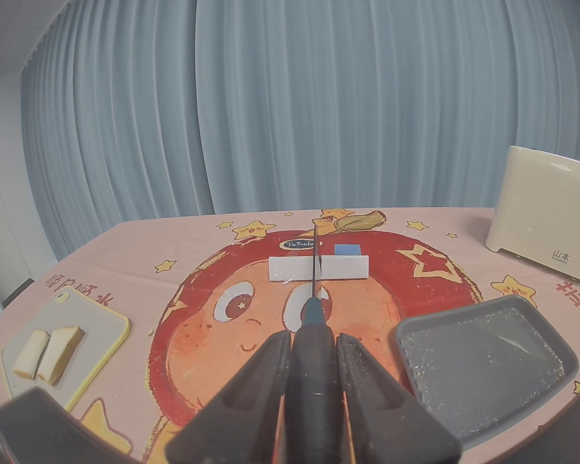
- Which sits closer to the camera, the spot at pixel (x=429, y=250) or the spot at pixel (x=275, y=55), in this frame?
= spot at pixel (x=429, y=250)
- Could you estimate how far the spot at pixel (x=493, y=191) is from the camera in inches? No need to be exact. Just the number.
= 29
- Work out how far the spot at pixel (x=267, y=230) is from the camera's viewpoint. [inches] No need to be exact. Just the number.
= 15
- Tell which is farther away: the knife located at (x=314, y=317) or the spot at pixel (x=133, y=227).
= spot at pixel (x=133, y=227)
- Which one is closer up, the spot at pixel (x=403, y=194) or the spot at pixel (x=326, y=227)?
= spot at pixel (x=326, y=227)
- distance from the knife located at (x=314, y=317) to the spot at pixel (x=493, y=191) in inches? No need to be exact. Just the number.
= 50
